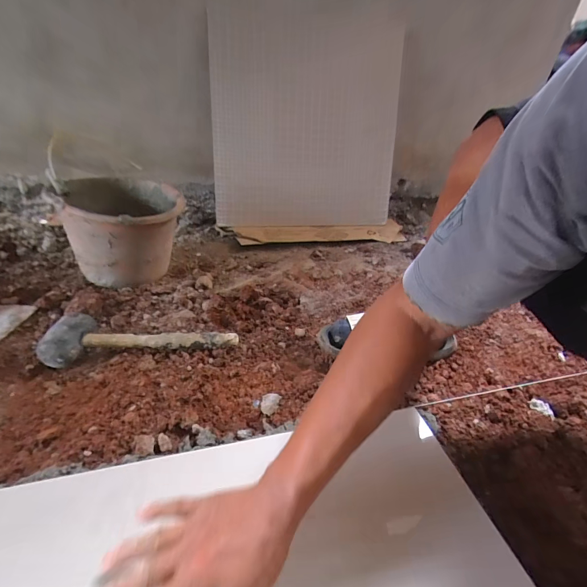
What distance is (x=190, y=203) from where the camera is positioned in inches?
45.49

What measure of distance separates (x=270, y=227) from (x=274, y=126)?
299mm

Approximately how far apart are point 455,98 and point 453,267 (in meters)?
1.256

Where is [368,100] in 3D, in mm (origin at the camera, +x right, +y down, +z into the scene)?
(235, -600, 1050)

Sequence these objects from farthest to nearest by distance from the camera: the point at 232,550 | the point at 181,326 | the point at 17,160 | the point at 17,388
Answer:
the point at 17,160, the point at 181,326, the point at 17,388, the point at 232,550

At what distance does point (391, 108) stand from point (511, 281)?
1.089 metres

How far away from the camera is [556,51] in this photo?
1.217 m

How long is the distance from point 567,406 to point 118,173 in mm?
1263

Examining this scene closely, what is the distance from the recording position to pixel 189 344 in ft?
1.940

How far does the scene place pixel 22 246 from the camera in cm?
86.6

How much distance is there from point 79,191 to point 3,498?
0.637 meters

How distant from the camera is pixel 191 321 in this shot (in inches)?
26.23

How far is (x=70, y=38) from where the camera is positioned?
2.819ft

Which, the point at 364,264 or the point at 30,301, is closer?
the point at 30,301

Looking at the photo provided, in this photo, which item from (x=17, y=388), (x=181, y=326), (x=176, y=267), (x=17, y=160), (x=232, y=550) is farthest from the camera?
(x=17, y=160)

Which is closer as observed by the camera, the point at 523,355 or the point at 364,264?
the point at 523,355

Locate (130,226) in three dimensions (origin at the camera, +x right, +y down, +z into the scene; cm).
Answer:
(-31.8, -13.2, 65.9)

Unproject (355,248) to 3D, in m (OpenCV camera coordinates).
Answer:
(0.189, -0.138, 1.031)

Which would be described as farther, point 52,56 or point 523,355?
point 52,56

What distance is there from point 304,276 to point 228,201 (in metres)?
0.381

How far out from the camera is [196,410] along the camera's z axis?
1.670 ft

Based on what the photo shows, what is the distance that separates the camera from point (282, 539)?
27.4 centimetres

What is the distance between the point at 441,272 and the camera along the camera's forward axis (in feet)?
0.886
